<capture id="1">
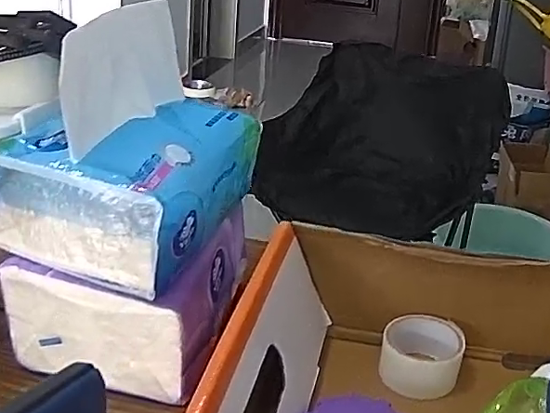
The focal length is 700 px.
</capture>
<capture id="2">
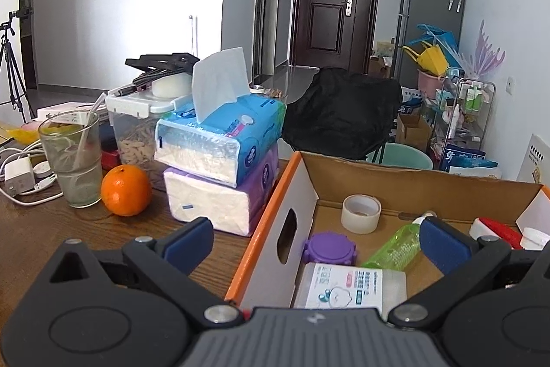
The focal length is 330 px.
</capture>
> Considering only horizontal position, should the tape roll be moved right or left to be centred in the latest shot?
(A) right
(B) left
B
